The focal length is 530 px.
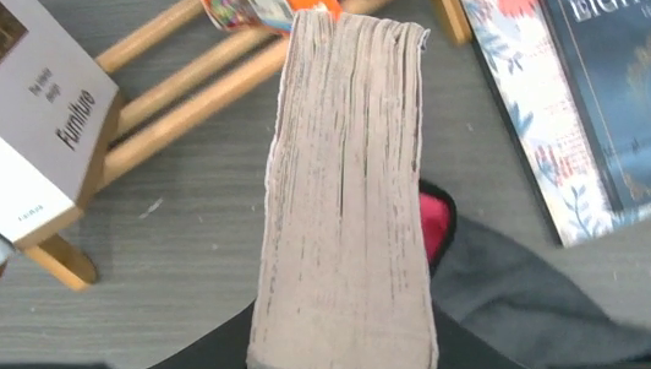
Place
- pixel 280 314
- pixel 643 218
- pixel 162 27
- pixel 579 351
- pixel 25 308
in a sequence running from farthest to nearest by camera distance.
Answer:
pixel 25 308 → pixel 162 27 → pixel 643 218 → pixel 579 351 → pixel 280 314

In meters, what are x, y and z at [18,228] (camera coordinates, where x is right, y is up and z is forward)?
(-0.160, -0.023, 0.284)

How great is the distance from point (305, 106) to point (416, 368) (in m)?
0.059

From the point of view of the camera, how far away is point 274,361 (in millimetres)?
77

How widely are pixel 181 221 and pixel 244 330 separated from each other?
34.1cm

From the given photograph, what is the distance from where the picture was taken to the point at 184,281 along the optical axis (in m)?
0.415

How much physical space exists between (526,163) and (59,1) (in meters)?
0.405

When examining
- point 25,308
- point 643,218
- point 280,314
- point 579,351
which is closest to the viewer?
point 280,314

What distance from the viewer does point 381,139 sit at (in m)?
0.106

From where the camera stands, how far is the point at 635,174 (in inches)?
13.05

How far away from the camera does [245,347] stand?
0.284ft

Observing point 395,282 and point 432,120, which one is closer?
point 395,282

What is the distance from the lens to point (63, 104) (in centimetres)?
33.3

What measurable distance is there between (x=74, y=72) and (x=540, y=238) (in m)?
0.342

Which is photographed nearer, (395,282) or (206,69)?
(395,282)

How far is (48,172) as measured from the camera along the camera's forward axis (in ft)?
0.912

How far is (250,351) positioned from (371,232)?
28 mm

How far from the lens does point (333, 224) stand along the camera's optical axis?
9.2cm

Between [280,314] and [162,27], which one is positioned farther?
[162,27]

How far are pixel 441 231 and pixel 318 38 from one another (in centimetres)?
26.0

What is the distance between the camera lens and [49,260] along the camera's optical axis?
0.388 metres

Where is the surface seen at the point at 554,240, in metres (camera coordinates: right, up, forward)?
(0.166, -0.041, 0.371)

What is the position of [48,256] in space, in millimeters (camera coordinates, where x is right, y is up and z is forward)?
(-197, -52, 386)
